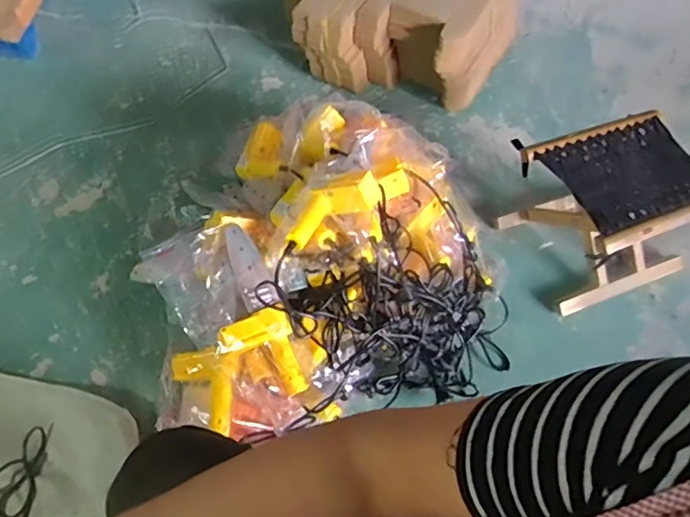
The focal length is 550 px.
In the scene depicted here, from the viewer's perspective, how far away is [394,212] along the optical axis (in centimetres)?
89.9

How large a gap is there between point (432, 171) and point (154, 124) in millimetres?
719

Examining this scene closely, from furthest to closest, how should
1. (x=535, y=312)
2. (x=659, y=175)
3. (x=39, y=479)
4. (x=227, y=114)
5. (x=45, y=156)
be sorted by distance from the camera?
(x=227, y=114) > (x=45, y=156) > (x=535, y=312) > (x=659, y=175) > (x=39, y=479)

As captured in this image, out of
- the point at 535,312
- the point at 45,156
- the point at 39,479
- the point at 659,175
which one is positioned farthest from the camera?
the point at 45,156

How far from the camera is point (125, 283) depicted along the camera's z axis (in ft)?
3.570

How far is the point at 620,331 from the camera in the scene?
106.3cm

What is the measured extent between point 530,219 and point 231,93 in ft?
2.698

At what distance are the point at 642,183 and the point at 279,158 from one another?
2.152 feet

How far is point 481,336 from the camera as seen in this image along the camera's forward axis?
1043 mm

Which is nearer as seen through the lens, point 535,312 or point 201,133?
point 535,312

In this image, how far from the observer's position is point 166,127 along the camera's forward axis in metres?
1.351

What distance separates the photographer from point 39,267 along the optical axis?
3.672 ft

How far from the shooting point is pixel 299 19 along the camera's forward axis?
130.4cm

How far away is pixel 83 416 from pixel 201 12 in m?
1.181

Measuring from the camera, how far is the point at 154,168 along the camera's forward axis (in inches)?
50.13

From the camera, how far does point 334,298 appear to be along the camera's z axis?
0.946m

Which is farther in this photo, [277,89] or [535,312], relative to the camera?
[277,89]

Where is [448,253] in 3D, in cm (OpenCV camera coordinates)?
(18.6, -0.8, 98.7)

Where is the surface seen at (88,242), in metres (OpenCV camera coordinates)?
(-0.537, -0.034, 1.153)

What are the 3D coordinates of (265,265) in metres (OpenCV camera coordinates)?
(-0.139, 0.011, 0.955)

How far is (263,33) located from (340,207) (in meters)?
0.950

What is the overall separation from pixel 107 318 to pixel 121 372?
0.398 ft

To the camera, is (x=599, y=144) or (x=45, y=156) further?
(x=45, y=156)
